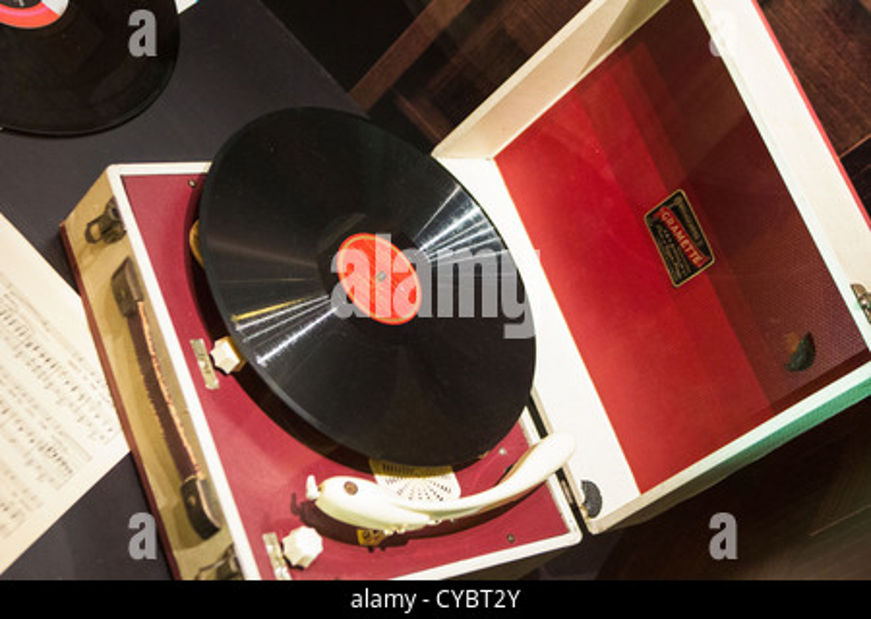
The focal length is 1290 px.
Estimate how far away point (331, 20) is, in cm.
125.9
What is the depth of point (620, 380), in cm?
111.9
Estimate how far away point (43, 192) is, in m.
1.020
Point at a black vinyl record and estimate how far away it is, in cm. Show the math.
Location: (343, 322)
Edges: (239, 132), (498, 442)
Size in the image = sqrt((498 - 239)^2 + (442 - 132)^2) = 404 px
Actual size ≈ 30.7 cm
Depth = focal length * actual size / size in the image = 1290 * 30.7 / 404 = 98.0 cm
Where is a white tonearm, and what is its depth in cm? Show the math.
Location: (428, 513)
Edges: (320, 509), (573, 451)
Size in the image = sqrt((573 - 320)^2 + (509 - 451)^2) = 260 px
Actual size ≈ 18.0 cm
Depth = focal length * actual size / size in the image = 1290 * 18.0 / 260 = 89.3 cm
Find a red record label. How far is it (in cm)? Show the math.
Location: (378, 279)
Edges: (347, 238), (411, 318)
Size in the image = sqrt((411 - 347)^2 + (318 - 238)^2) = 102 px
Actual size ≈ 7.9 cm
Depth = focal length * actual size / size in the image = 1290 * 7.9 / 102 = 99.9 cm
